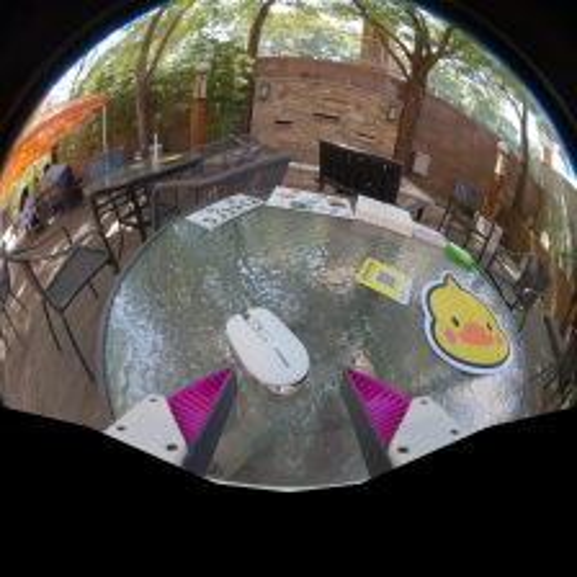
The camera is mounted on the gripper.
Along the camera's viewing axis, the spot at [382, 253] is sixteen inches out.
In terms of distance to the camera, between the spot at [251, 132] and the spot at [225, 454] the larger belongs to the spot at [251, 132].
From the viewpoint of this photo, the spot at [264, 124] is one hundred twenty-six inches away.
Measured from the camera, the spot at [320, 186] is forty-seven inches away.
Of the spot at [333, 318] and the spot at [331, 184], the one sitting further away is the spot at [331, 184].
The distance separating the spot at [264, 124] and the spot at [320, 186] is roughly one hundred twenty-three inches.
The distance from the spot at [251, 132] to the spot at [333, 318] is one hundred sixty-six inches.
